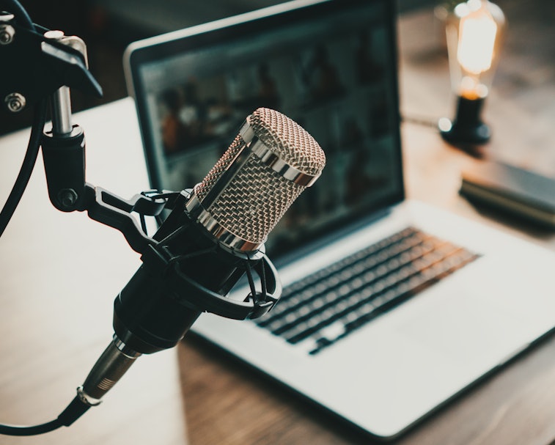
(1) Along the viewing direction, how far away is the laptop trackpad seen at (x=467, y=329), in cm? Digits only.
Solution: 98.7
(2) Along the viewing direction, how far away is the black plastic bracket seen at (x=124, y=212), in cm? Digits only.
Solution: 64.2
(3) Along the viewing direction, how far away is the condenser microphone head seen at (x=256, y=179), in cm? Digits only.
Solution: 62.3
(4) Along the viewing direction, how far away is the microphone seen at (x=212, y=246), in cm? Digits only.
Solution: 64.5
